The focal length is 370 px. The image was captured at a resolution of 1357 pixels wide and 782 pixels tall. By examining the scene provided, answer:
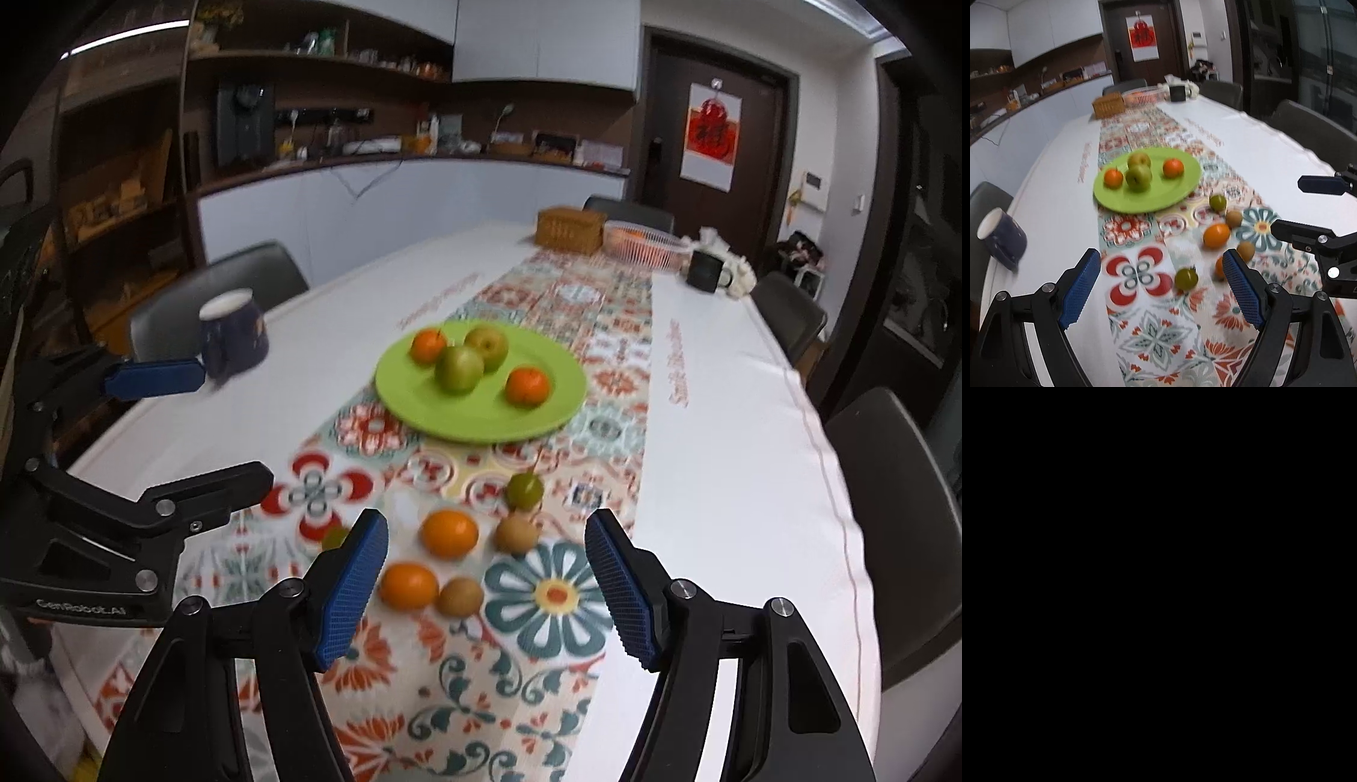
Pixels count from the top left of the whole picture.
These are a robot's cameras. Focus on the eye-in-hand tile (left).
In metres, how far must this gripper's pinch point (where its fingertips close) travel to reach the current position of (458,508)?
0.15

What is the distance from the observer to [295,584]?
0.08 metres

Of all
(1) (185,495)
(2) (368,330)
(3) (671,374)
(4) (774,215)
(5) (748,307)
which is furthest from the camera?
(4) (774,215)

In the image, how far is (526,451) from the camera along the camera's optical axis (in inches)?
12.75

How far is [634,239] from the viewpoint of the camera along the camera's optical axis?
822mm

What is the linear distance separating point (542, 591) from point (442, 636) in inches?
2.83

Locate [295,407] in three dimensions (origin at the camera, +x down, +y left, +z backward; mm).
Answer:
(-7, 200, -352)

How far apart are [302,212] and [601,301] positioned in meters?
1.01

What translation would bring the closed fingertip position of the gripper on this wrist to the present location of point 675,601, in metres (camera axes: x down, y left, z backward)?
(0.008, -0.044, 0.057)

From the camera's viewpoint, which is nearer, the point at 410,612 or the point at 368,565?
the point at 368,565

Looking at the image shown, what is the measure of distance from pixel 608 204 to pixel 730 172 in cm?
126.6

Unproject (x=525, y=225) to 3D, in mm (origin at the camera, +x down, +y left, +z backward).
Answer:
(-645, -133, -1151)

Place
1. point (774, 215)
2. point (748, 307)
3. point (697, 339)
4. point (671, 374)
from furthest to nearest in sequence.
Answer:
point (774, 215)
point (748, 307)
point (697, 339)
point (671, 374)

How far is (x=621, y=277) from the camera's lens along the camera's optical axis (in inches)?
29.90

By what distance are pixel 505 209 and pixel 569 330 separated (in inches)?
66.83

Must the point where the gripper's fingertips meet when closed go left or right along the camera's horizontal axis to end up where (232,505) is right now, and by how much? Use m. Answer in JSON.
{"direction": "left", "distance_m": 0.094}

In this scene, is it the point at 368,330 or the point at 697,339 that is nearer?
the point at 368,330

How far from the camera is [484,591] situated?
0.22 m

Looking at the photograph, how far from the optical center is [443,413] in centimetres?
34.2

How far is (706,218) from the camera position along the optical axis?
179.0 cm

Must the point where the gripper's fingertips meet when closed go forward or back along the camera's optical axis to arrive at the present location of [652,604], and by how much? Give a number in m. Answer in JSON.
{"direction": "back", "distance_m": 0.056}

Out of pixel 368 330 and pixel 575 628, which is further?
pixel 368 330

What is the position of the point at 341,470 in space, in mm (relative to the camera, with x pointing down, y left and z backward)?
(47, 122, -293)

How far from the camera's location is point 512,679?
17.6cm

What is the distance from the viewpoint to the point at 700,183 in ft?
5.50

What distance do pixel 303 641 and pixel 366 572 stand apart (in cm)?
3.6

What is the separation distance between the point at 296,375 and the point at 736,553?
0.49 meters
